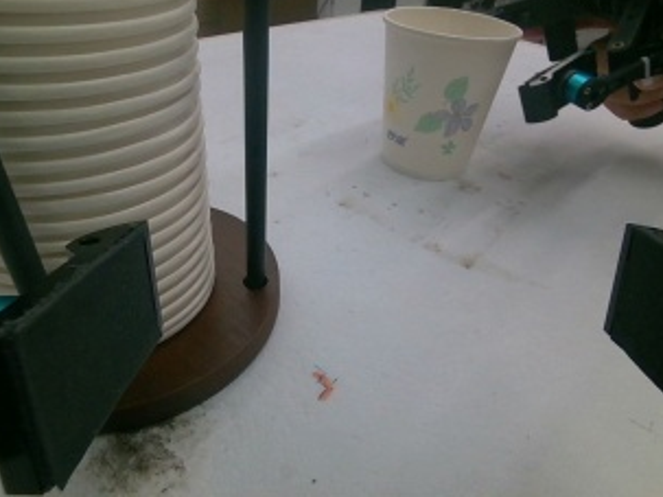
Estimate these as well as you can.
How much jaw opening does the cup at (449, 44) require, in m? The breadth of the cup at (449, 44) is about 0.055 m.
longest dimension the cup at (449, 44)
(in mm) The longest measurement of the cup at (449, 44) is around 98 mm.
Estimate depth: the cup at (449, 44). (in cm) From the viewpoint of this photo, the cup at (449, 44) is 22.3 cm away.
